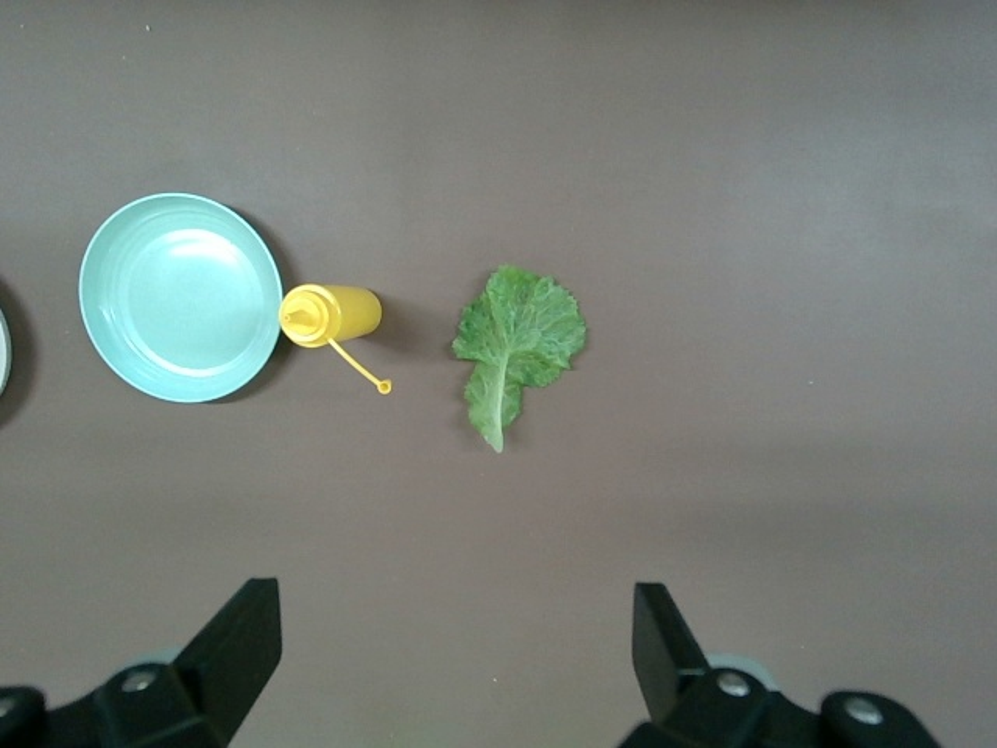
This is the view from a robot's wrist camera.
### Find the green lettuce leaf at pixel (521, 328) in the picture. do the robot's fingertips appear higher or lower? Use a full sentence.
The robot's fingertips are lower in the picture.

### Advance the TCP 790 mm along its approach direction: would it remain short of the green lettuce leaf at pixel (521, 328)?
No

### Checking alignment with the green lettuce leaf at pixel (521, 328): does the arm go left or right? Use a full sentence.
Horizontally, the green lettuce leaf at pixel (521, 328) is offset from the gripper to the right.

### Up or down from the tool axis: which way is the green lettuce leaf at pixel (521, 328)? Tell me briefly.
It's up.

